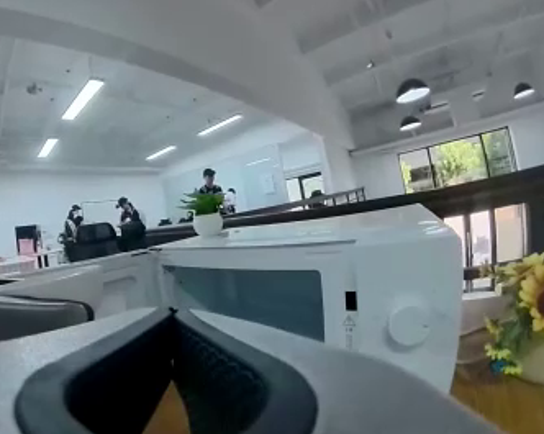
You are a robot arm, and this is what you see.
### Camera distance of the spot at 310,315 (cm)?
Its depth is about 57.1 centimeters.

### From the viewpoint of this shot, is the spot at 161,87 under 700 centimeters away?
Yes

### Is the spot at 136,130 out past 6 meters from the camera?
No

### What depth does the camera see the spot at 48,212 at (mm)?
Close to 3465 millimeters.

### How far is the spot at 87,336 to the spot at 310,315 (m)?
I'd say 0.557 meters.

